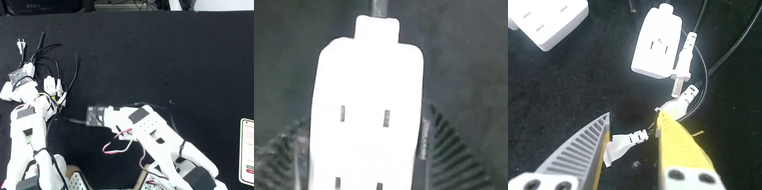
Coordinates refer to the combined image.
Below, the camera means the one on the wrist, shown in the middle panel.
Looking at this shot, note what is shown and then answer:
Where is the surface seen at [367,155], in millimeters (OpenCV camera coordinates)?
(-4, 17, 112)

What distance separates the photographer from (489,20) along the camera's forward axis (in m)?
0.13

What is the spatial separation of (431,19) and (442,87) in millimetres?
26

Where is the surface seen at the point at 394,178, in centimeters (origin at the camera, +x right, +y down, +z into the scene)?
(0.4, 2.4, 11.3)

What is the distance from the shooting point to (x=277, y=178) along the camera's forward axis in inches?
3.77

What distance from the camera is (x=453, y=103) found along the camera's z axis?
144 mm

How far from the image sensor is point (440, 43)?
13.4 centimetres

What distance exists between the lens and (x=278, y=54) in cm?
12.8

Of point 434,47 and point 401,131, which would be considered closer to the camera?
point 401,131

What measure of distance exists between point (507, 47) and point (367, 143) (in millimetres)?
65

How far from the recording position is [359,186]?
11.4 cm

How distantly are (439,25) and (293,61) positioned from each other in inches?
2.05

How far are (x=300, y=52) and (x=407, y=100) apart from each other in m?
0.04

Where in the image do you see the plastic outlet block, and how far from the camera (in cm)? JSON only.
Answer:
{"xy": [365, 77], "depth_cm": 10.7}

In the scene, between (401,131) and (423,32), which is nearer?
(401,131)

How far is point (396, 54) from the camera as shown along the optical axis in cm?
10.6

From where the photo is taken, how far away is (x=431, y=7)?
12.9cm
